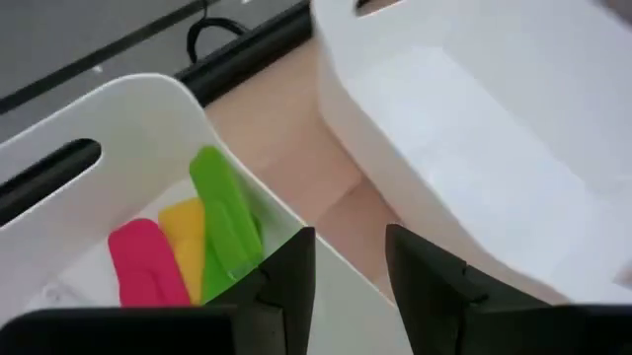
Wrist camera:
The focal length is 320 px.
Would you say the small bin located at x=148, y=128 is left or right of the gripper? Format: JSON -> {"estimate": "left"}
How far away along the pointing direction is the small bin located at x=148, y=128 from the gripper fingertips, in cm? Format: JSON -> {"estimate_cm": 4.9}
